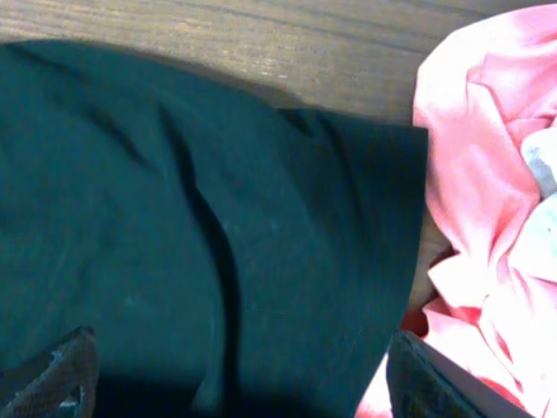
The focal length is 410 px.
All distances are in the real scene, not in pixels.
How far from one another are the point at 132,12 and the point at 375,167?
0.17 metres

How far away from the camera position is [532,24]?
216mm

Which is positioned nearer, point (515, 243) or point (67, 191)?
point (515, 243)

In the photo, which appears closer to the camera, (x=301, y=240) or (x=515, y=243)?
(x=515, y=243)

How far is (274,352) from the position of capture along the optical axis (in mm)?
216

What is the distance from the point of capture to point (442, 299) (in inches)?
8.37

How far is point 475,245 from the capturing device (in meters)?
0.20

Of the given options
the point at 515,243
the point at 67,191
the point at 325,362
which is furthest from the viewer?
the point at 67,191

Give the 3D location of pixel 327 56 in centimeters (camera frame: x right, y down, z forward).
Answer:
(2.7, -8.6, 23.5)

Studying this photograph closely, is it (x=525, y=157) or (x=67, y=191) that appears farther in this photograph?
(x=67, y=191)

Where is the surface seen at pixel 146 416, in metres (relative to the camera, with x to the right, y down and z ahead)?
(-0.071, 0.111, 0.213)

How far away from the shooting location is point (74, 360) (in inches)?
3.08

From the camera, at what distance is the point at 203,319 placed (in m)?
0.22

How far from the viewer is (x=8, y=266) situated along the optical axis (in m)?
0.23

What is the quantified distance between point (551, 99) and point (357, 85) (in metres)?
0.09

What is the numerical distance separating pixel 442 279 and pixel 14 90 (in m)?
0.26

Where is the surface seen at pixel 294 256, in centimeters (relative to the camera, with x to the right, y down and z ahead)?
(0.8, 2.5, 21.9)

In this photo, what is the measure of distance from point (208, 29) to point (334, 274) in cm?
15.9

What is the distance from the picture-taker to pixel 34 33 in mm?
249

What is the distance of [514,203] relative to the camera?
193 millimetres

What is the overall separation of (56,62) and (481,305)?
269 mm

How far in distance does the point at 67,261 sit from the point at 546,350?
0.798 feet

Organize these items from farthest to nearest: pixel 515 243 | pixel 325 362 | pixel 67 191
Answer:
pixel 67 191 > pixel 325 362 > pixel 515 243
